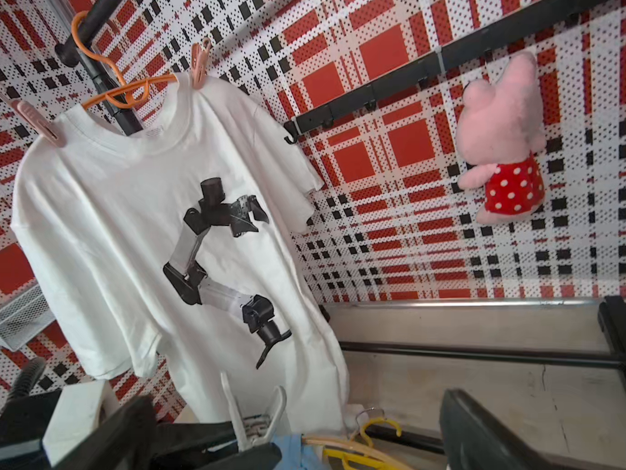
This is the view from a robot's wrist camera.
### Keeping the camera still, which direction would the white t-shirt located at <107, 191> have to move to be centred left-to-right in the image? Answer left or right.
Right.

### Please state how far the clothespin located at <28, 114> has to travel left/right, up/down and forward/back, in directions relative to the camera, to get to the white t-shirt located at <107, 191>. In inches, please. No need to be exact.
2 inches to the right; 3 inches down; 3 inches forward.

